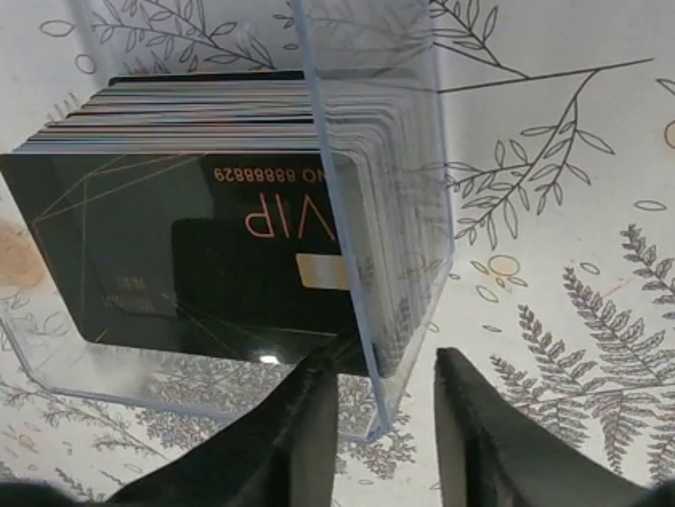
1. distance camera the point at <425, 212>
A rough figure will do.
The camera is separated from the point at <425, 212> by 0.17 m.
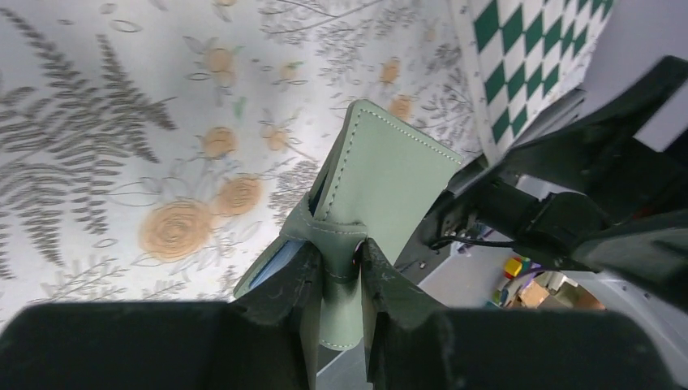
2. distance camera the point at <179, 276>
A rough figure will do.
The camera is separated from the point at <179, 276> by 0.22 m.
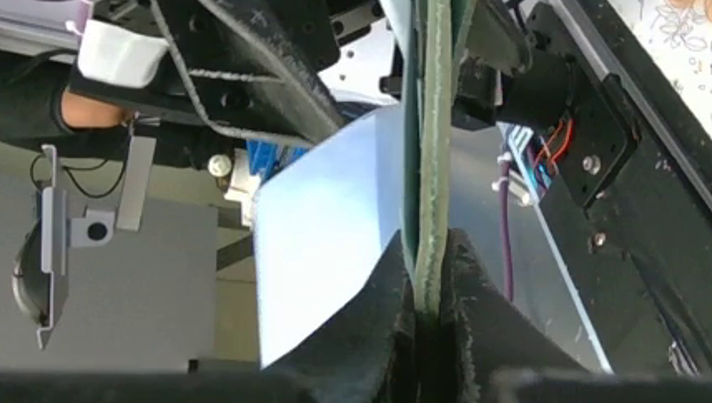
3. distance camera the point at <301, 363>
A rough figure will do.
The camera is separated from the point at <301, 363> by 0.08 m.
